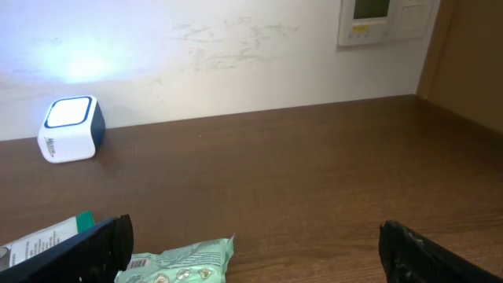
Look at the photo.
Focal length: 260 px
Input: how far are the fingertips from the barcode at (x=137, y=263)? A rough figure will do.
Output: Approximately 8 in.
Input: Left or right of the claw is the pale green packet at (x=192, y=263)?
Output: Left.
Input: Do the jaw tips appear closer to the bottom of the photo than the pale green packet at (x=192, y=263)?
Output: No.
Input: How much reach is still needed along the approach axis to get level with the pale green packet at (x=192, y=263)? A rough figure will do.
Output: Approximately 3 in.
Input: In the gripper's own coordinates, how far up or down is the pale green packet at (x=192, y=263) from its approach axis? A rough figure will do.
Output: 5 in down.
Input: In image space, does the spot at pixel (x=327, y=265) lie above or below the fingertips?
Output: Below.
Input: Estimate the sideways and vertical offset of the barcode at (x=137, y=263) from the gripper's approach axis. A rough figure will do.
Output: 4 in left / 5 in down.
